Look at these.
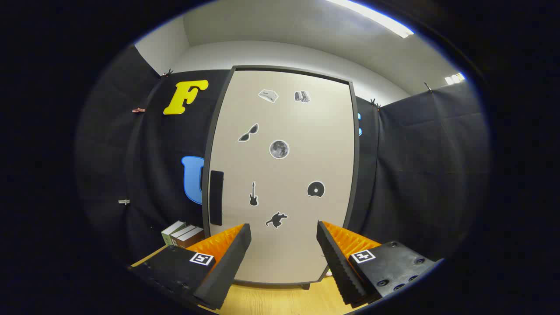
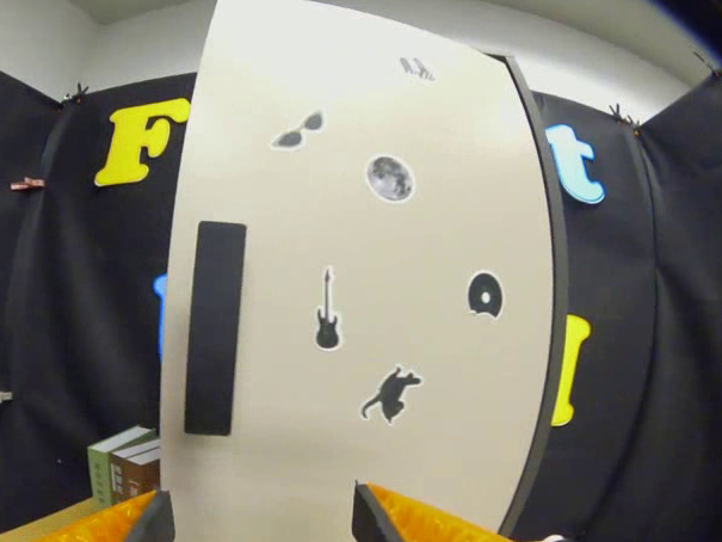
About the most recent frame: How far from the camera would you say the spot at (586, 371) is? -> Approx. 85.0cm
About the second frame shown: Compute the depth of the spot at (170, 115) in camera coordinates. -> Approx. 94.4cm
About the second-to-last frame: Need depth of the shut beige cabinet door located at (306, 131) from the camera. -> Approx. 33.4cm
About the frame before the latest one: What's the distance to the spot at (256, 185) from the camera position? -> Approx. 32.1cm
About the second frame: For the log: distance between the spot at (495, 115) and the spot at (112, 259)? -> Approx. 92.2cm
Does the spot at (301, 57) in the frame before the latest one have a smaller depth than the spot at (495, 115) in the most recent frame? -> No
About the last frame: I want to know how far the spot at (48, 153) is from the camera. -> Approx. 89.3cm
